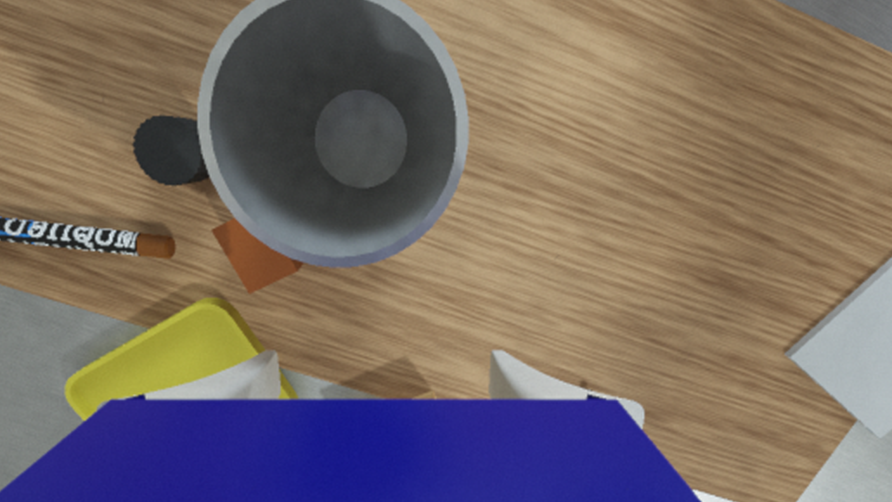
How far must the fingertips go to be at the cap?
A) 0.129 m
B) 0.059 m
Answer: A
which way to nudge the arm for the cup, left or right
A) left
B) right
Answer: A
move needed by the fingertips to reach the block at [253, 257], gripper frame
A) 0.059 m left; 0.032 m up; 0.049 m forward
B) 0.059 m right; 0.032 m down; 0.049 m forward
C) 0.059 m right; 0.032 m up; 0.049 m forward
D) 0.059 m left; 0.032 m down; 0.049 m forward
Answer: A
